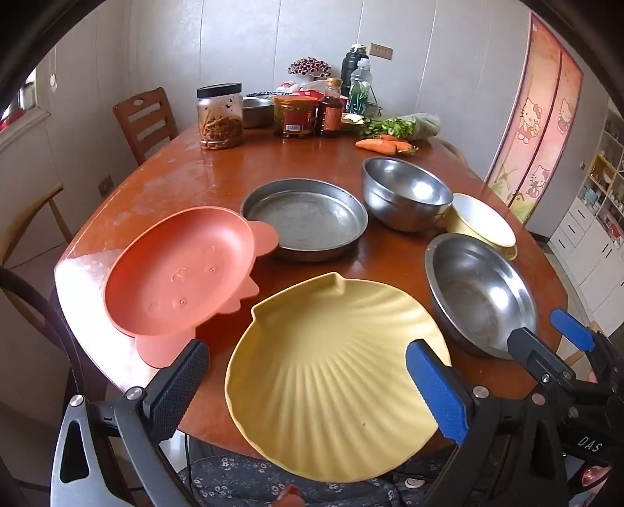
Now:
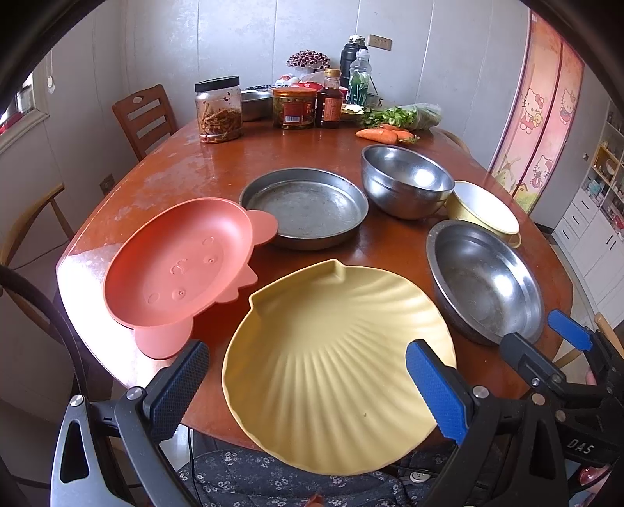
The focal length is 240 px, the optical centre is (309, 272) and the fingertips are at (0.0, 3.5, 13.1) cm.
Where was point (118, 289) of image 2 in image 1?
[118, 296]
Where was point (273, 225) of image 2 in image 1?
[275, 236]
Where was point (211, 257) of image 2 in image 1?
[211, 266]
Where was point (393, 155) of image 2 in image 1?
[393, 168]
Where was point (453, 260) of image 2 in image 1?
[450, 273]
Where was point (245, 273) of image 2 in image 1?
[247, 284]
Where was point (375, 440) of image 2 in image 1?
[374, 449]
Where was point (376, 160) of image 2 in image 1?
[377, 173]
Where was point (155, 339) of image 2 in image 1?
[156, 349]
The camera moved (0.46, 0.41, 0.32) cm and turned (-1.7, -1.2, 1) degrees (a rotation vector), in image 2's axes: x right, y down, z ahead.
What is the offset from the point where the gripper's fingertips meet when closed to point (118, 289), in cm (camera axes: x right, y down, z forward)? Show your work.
Same point in image 1: (118, 296)
Lens distortion: too large to triangulate
Estimated depth ≈ 16.3 cm
Right of the camera ≈ -17.0 cm
Down from the camera ≈ 1.5 cm
From the fingertips = (right, down, depth) - fingertips = (-17.0, 1.5, 16.3) - (0.0, 3.5, 13.1) = (-17.0, -2.0, 3.2) cm
Would the fingertips close on that exact spot? no
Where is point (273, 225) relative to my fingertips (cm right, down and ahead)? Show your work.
Same point in image 1: (275, 236)
Lens distortion: small
Corrected for the turn = (275, 236) rotated by (1.7, 1.2, -1) degrees = (279, 229)
Disparity in x = 279 - 273 = 6 px, too small to triangulate
Estimated depth ≈ 20.9 cm
Right of the camera = (x - centre x) * depth / focal length = (273 - 309) * 20.9 / 240 = -3.1 cm
Down from the camera = (y - centre y) * depth / focal length = (225 - 272) * 20.9 / 240 = -4.1 cm
From the fingertips = (right, down, depth) - fingertips = (-3.1, -4.1, 20.9) - (0.0, 3.5, 13.1) = (-3.1, -7.6, 7.8) cm
Would the fingertips close on that exact spot? no
